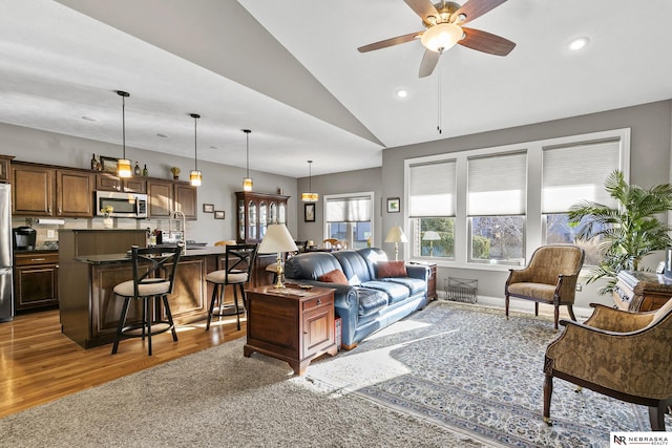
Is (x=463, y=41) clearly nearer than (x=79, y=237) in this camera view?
Yes

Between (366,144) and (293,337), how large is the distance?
3879 millimetres

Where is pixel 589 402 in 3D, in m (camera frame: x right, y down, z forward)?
(1.81, 1.28, 2.21)

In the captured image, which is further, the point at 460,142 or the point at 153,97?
the point at 460,142

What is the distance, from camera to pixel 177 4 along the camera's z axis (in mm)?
2688

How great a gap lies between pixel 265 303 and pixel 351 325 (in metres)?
0.91

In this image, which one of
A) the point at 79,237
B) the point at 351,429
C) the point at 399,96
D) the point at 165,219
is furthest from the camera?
the point at 165,219

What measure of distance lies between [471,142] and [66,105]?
18.8 ft

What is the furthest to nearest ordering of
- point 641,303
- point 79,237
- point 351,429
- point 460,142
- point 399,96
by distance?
point 460,142 → point 399,96 → point 79,237 → point 641,303 → point 351,429

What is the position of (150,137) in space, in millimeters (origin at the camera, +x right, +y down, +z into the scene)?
(-3124, -1451, 5207)

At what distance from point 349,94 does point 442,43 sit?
2240 millimetres

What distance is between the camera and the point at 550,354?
77.9 inches

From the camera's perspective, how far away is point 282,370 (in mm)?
2684

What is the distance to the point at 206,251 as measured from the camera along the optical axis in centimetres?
440

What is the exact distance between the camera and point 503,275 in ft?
16.0

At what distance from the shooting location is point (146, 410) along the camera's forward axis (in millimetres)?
2092

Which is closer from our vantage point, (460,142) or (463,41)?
(463,41)

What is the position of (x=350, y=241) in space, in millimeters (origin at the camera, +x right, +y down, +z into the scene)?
(381, 479, 8297)

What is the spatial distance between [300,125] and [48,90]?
285 centimetres

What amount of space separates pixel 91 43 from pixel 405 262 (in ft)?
15.2

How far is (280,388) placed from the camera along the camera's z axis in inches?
93.8

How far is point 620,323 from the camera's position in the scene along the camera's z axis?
7.19 feet

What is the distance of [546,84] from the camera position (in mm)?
3783
